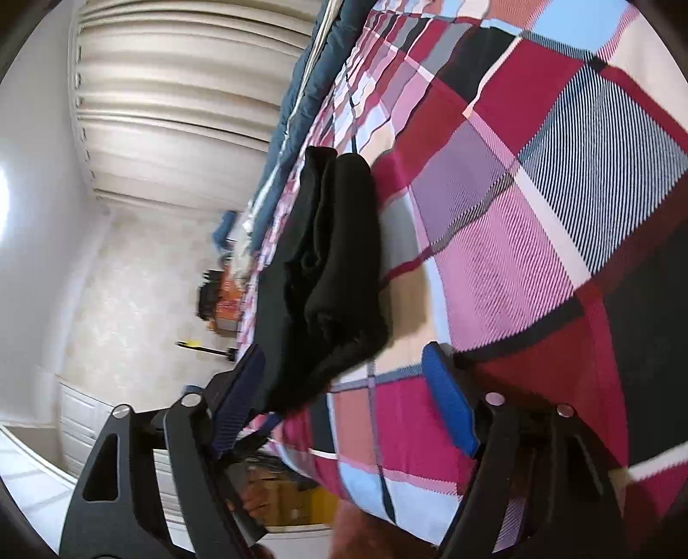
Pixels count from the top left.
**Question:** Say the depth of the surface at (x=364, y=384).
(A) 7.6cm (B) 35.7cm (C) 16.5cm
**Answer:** C

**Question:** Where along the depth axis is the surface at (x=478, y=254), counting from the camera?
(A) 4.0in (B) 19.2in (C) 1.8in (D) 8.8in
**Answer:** A

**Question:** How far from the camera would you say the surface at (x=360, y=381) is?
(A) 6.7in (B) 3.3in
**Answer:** A

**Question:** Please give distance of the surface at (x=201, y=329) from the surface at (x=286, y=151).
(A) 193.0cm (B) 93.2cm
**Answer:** A

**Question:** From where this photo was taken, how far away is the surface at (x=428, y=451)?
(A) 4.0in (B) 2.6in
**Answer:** A

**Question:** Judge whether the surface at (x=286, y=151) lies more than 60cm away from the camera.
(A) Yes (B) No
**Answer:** A

